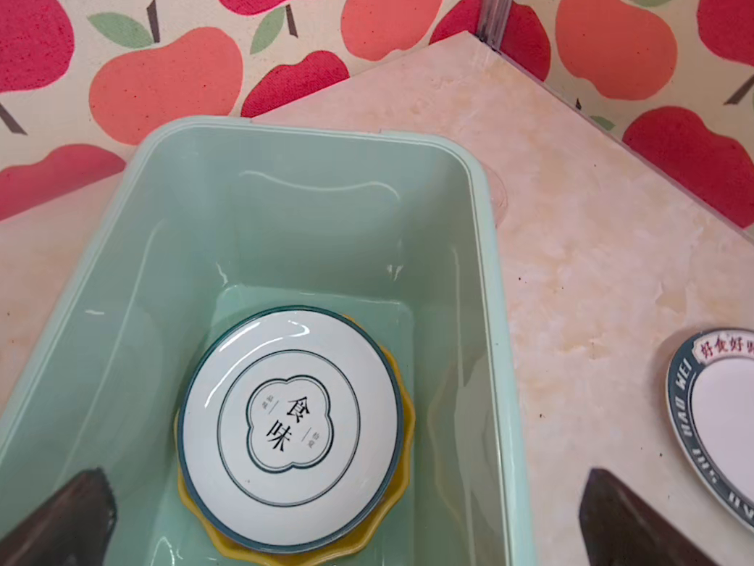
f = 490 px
> If a marble started at the mint-green plastic bin near (250, 219) and rolled straight toward the right edge of the photo, would it cross the photo's centre line?
A: no
B: yes
B
> Would you need to subtract from the mint-green plastic bin near (250, 219)'s x-coordinate to reach the centre's x?
A: yes
B: no
B
